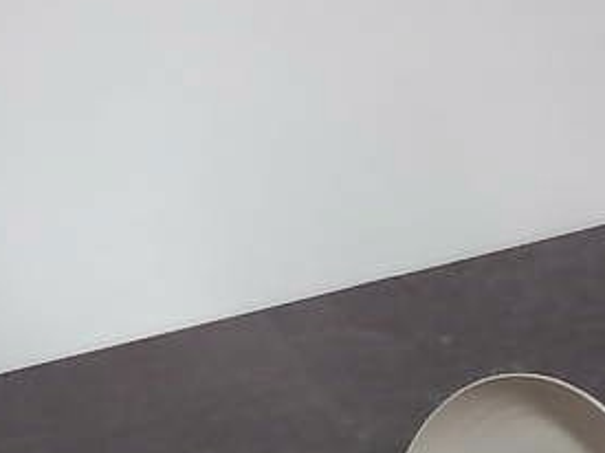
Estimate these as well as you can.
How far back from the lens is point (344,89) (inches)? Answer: 37.1 inches
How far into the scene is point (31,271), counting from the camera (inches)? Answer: 34.6 inches
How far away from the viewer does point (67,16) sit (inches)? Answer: 32.1 inches
